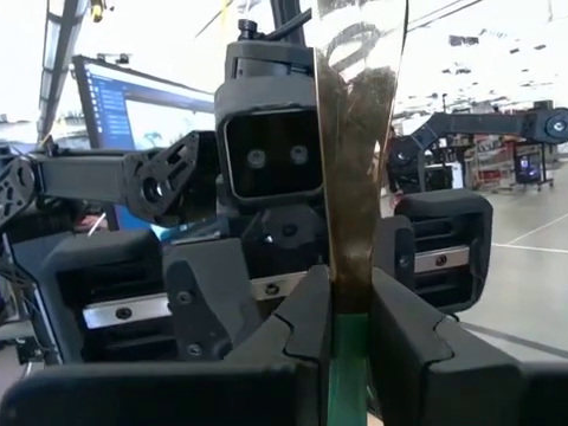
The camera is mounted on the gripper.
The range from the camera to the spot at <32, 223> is 41 centimeters.
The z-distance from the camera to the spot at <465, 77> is 437 centimeters.
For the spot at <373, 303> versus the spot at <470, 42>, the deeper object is the spot at <470, 42>.
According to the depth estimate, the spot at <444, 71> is 445 centimeters from the camera.
